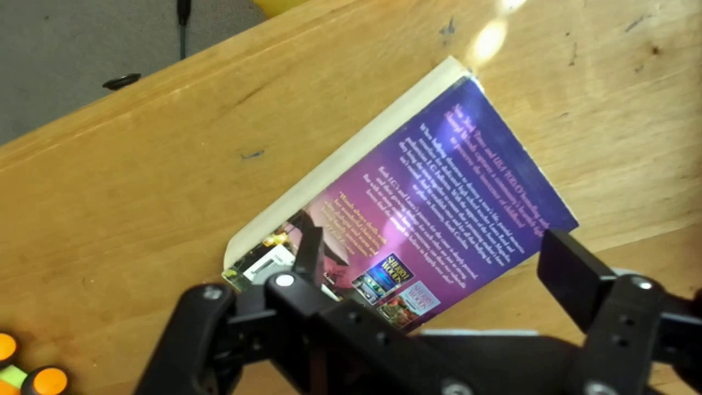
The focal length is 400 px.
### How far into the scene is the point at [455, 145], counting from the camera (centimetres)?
Approx. 19.4 centimeters.

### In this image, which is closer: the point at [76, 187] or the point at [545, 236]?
The point at [545, 236].

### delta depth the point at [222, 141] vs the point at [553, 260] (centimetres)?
Approx. 8.8 centimeters.

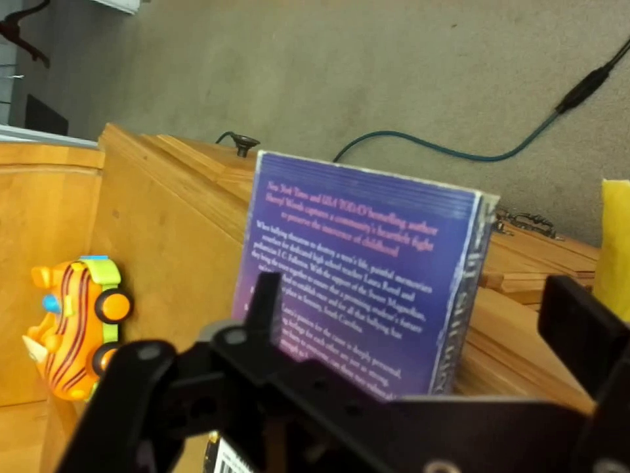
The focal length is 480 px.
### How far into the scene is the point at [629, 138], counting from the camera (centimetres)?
Approx. 79.0 centimeters.

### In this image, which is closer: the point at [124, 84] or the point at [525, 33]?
The point at [525, 33].

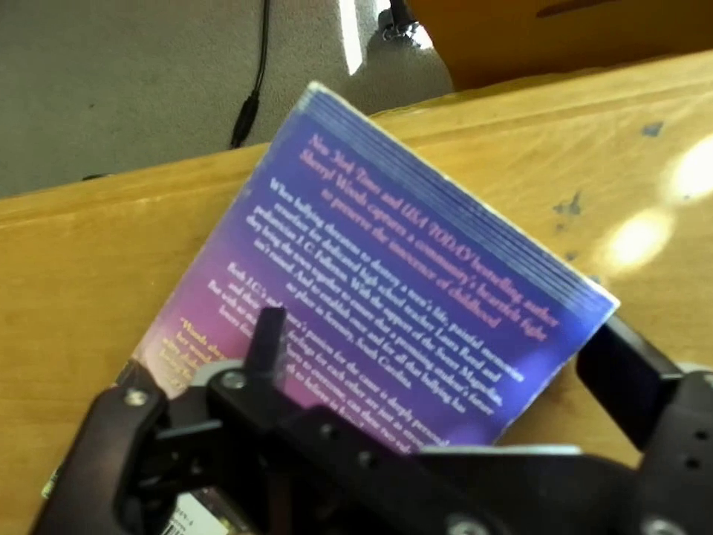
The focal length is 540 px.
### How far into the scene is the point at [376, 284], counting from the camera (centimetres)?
Approx. 15.6 centimeters.

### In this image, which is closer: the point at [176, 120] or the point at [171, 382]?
The point at [171, 382].

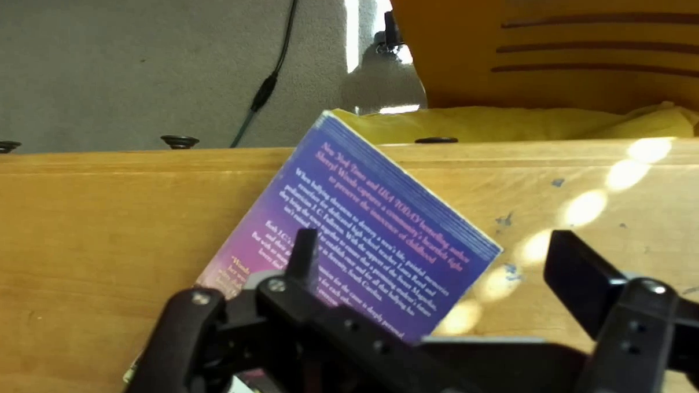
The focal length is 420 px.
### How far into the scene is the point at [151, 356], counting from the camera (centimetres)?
Approx. 8.8 centimeters.

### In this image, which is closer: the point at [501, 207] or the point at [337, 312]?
The point at [337, 312].

